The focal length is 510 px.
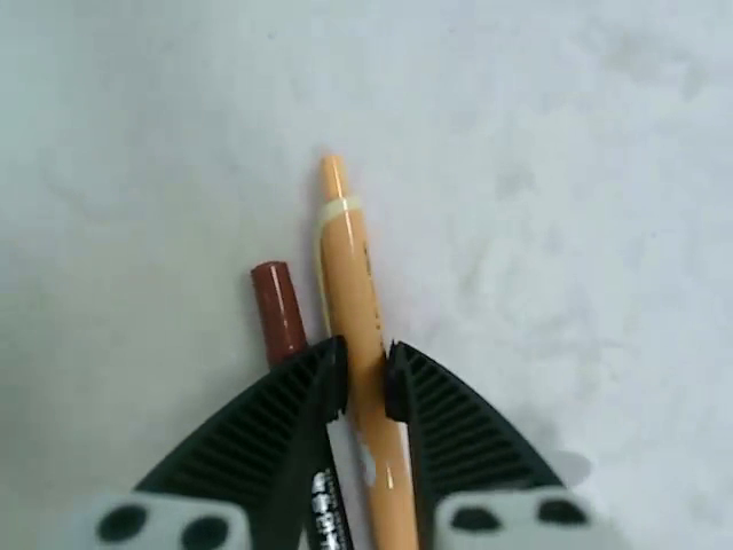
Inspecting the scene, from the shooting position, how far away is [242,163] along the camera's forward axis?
0.132 m

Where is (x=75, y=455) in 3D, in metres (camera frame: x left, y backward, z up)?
(0.081, -0.138, -0.048)

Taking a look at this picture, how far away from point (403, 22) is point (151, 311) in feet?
0.324

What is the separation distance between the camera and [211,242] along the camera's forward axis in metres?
0.135

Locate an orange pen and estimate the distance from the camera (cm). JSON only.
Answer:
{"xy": [346, 264], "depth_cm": 13.4}

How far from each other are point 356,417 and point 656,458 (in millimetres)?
84

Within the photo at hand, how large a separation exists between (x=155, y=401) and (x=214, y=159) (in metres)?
0.066

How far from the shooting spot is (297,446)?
0.096 m

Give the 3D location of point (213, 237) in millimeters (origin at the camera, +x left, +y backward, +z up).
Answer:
(43, -135, 10)

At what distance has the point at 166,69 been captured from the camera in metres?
0.129

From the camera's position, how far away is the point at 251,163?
0.132 metres

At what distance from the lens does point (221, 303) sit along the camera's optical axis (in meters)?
0.138

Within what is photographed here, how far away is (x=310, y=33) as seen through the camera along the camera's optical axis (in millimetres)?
129

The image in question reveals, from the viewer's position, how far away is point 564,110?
0.133m

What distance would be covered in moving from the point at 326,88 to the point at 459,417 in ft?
0.281
